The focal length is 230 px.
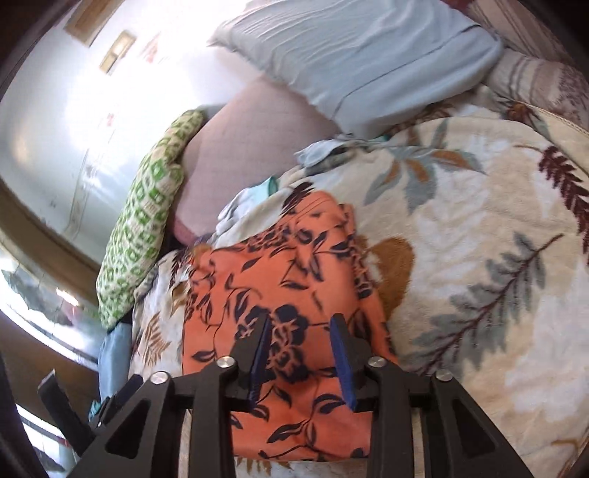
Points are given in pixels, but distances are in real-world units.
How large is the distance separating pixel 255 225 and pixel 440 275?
303 mm

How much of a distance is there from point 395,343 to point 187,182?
0.510 meters

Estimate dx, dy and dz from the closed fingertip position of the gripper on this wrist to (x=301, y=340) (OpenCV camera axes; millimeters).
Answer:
(1, 21, 25)

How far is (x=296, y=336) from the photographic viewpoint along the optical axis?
15.8 centimetres

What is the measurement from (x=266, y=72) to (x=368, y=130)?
0.786 ft

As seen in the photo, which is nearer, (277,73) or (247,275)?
(247,275)

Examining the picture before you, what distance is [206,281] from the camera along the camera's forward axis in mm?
279

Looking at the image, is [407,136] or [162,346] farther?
[162,346]

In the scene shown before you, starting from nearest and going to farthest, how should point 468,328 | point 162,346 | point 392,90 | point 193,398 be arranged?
point 193,398 → point 468,328 → point 392,90 → point 162,346

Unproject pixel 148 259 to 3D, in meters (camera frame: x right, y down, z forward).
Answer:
(-0.406, 0.001, 0.513)

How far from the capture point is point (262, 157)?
0.408 meters

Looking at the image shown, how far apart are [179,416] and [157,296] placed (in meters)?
0.584

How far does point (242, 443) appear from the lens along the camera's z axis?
13.2 centimetres

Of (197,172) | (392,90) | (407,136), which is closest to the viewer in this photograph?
(392,90)

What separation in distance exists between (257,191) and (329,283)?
1.020ft

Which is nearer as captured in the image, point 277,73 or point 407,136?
point 407,136

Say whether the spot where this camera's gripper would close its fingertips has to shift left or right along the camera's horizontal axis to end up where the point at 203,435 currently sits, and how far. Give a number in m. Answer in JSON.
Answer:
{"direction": "left", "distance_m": 0.026}

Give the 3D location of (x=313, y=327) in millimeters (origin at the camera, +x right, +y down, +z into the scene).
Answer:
(11, 48, 154)

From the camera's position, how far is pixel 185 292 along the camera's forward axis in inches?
17.81

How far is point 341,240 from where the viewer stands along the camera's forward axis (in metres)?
0.187

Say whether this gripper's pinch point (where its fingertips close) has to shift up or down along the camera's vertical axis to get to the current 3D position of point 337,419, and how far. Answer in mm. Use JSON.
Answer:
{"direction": "down", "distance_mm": 63}

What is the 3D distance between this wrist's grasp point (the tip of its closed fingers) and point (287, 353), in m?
0.046

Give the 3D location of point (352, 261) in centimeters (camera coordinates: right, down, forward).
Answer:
(4.5, 0.2, 18.4)

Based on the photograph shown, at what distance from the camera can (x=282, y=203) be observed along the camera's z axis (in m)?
0.374

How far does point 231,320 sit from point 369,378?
0.155 metres

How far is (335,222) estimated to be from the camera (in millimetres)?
200

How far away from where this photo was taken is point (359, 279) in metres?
0.180
